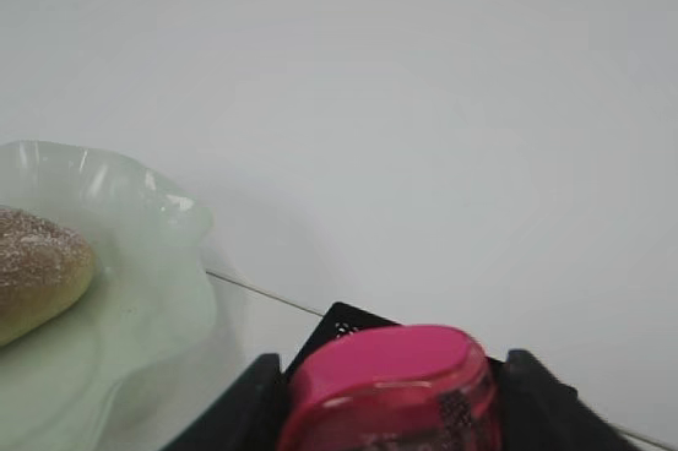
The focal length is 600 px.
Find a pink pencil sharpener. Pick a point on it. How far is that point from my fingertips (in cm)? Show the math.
Where the fingertips would meet: at (388, 368), depth ≈ 12.1 cm
Pink pencil sharpener: at (390, 427), depth ≈ 10.3 cm
Forward = object depth - fingertip depth = 10.3 - 12.1 = -1.8 cm
Right of the fingertips ≈ 0.0 cm
Down from the fingertips ≈ 0.6 cm
Total distance = √(forward² + right² + down²) = √((-1.8)² + 0.0² + 0.6²) = 1.9 cm
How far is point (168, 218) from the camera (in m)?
0.315
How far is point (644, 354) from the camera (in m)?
0.300
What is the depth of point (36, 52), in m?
0.529
